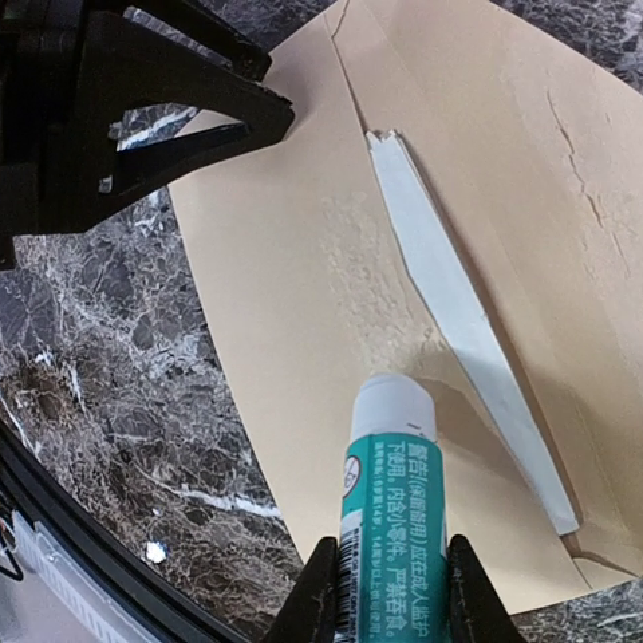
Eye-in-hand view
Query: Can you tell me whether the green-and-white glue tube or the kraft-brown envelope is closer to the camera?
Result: The green-and-white glue tube is in front.
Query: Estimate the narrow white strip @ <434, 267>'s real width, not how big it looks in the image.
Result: 1.2 cm or so.
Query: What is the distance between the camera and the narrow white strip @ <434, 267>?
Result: The camera is 13.0 cm from the narrow white strip @ <434, 267>.
